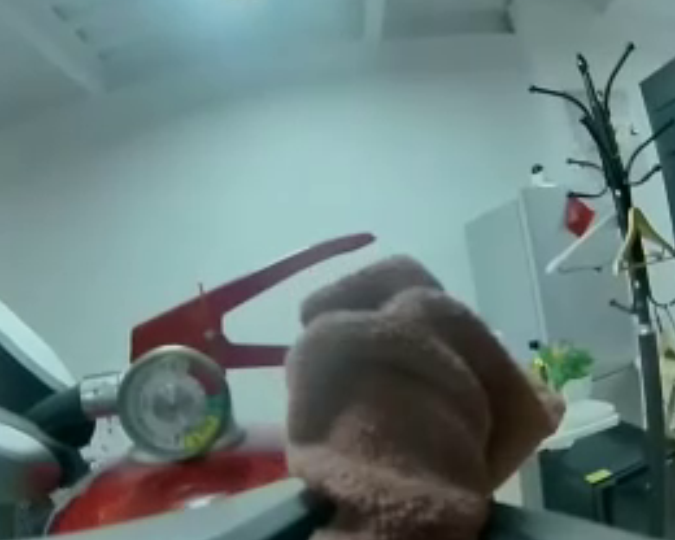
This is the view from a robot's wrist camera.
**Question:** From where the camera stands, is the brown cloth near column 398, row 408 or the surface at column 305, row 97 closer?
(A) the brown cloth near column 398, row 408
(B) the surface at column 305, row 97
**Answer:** (A)

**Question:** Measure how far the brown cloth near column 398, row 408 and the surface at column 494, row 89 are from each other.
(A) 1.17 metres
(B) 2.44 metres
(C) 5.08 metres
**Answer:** (B)

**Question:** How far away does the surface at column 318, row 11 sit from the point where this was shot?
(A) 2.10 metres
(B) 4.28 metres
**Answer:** (A)

